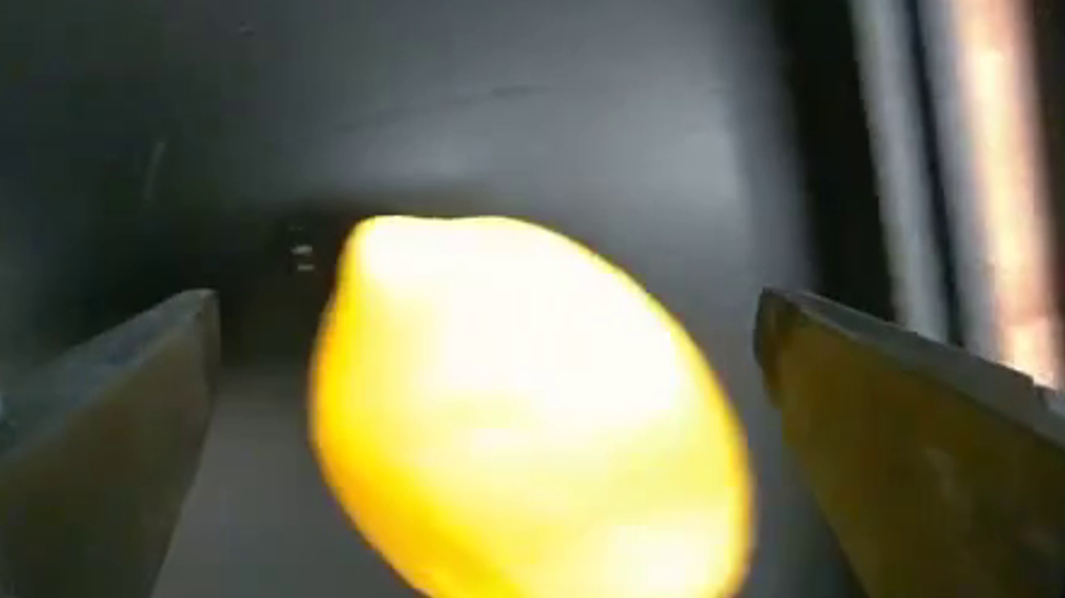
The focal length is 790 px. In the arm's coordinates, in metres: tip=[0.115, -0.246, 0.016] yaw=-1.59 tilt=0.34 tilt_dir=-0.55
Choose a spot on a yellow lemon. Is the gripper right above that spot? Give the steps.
Yellow lemon: pixel (524, 417)
Going straight down, the gripper lands at: (506, 321)
Offset right in the picture ≈ -0.002 m
Offset up in the picture ≈ -0.008 m
Picture right, in the arm's axes = (cos(yaw), sin(yaw)) = (cos(-1.59), sin(-1.59)) = (-0.019, -1.000)
Picture up, in the arm's axes = (-sin(yaw), cos(yaw)) = (1.000, -0.019)
Move = offset right * picture right + offset up * picture up = -0.002 * (-0.019, -1.000) + (-0.008) * (1.000, -0.019) = (-0.008, 0.002) m
Target = tip + move = (0.115, -0.246) + (-0.008, 0.002) = (0.107, -0.244) m
Length of the move = sqrt((-0.008)^2 + 0.002^2) = 0.008 m
Lined up (within 0.02 m)? 0.008 < 0.02, so yes
